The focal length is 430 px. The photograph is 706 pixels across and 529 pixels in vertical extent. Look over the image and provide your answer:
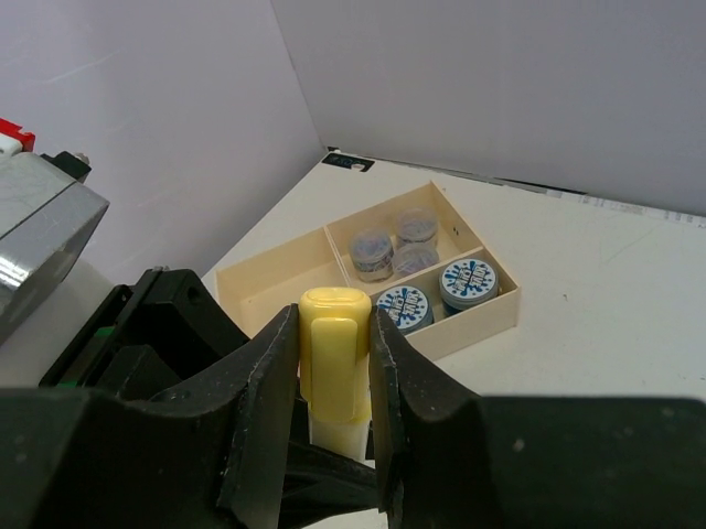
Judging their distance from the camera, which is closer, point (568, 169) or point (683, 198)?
point (683, 198)

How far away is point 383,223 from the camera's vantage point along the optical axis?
618mm

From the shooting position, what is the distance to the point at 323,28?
0.684 m

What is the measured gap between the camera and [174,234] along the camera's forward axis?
69.4cm

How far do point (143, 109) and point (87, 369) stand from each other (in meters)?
0.578

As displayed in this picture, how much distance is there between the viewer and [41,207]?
0.101 m

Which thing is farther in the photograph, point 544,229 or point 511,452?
point 544,229

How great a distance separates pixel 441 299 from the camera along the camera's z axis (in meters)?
0.495

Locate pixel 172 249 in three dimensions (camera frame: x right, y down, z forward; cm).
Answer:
(-29.4, -3.5, 69.9)

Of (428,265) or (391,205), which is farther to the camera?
(391,205)

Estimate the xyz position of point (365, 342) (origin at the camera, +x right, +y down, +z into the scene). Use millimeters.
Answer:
(4, 23, 138)

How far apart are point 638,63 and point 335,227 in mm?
406

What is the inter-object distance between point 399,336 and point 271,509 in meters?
0.051

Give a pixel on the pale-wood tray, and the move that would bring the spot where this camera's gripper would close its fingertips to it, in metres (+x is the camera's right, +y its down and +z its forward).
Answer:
[480,323], offset (0.147, 0.042, 0.330)

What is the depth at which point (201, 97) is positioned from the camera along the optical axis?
658 millimetres

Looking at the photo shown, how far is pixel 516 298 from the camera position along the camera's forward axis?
1.531 ft

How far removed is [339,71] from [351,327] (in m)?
0.700

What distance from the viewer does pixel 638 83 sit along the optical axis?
495 millimetres
